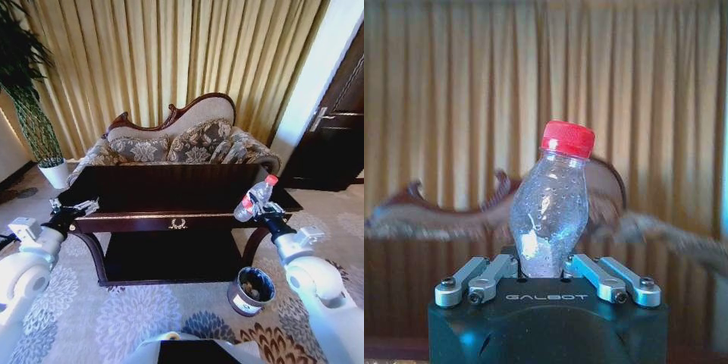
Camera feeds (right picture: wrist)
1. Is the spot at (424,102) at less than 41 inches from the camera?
No.
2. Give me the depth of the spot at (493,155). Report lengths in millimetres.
About 2433 millimetres from the camera.
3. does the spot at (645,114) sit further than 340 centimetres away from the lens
No.
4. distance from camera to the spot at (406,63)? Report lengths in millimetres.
Its depth is about 2361 millimetres.
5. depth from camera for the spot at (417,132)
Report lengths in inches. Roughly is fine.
I'd say 94 inches.
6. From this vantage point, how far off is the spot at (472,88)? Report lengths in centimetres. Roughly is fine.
Approximately 240 centimetres.
